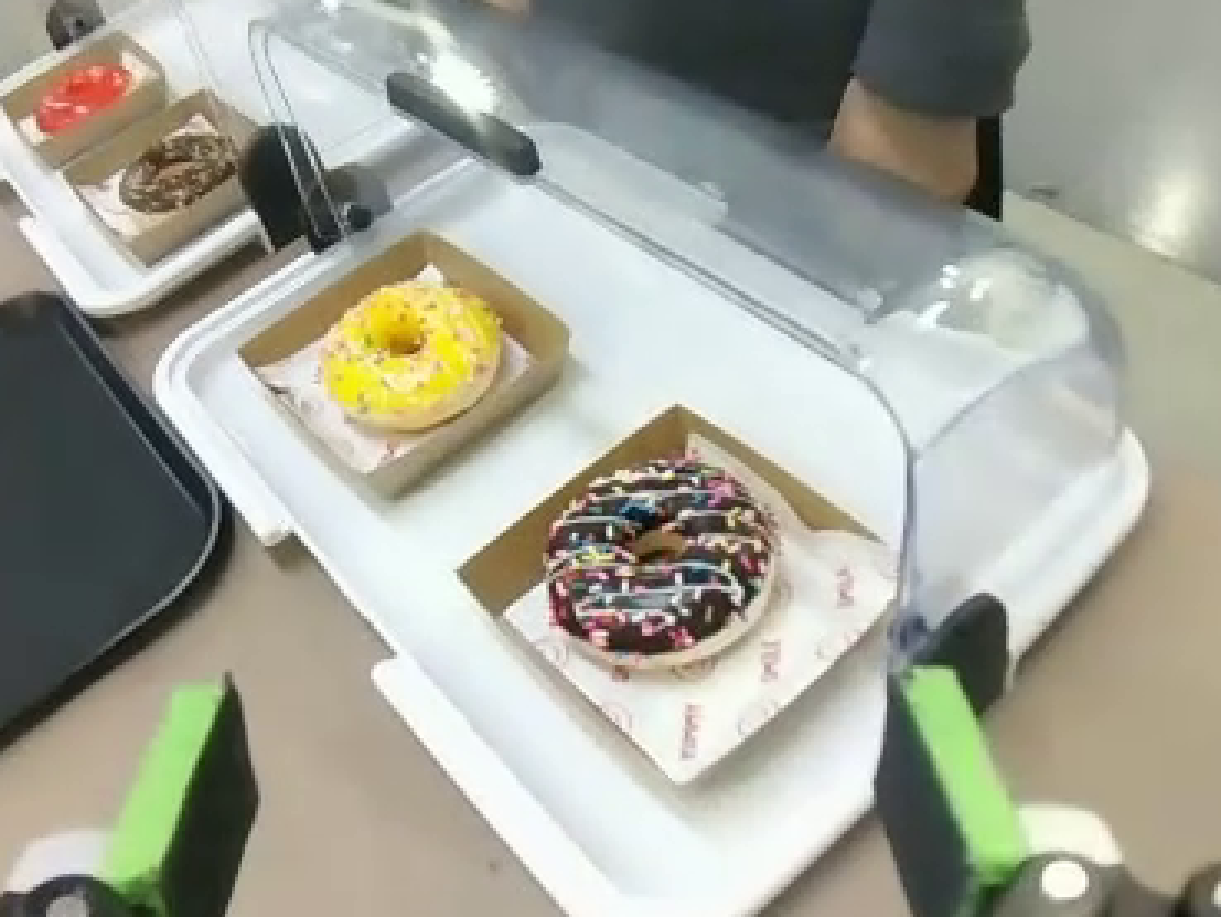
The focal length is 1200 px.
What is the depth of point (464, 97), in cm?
44.0
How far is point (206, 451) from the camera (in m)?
0.591
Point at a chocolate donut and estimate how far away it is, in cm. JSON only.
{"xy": [660, 557], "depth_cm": 46.2}
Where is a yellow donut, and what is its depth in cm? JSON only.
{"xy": [408, 365], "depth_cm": 58.1}
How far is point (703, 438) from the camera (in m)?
0.516
